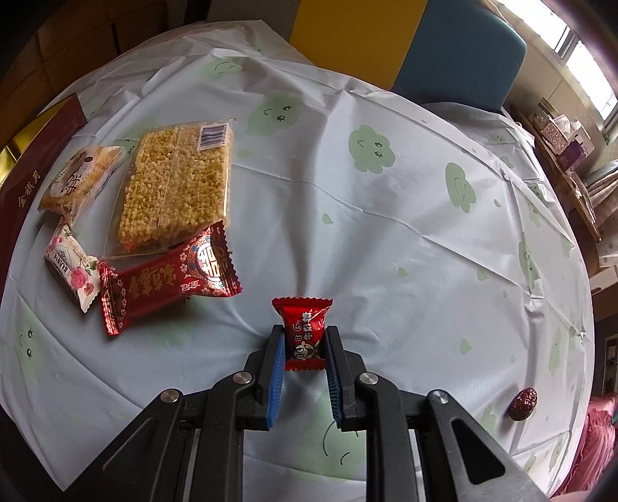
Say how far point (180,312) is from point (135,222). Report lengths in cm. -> 5.6 centimetres
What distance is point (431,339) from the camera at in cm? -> 12.7 centimetres
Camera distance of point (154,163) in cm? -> 11.6 centimetres
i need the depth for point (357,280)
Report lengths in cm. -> 13.2 centimetres
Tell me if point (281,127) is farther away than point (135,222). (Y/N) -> Y
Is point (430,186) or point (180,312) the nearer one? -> point (180,312)
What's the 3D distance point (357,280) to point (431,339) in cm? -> 6.1 centimetres
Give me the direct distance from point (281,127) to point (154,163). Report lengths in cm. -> 10.4 centimetres
